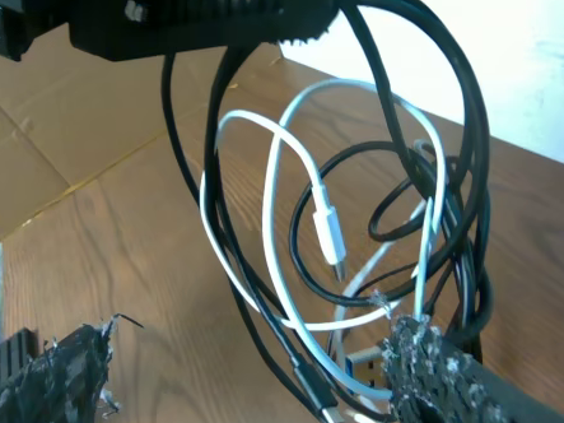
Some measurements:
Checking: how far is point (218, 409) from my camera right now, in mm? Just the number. 463
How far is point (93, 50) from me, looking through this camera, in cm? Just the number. 13.9
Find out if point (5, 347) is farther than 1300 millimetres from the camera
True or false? false
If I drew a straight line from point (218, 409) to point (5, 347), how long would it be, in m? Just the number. 0.398
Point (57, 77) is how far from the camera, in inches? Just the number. 31.4
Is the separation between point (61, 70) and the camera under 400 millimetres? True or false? false
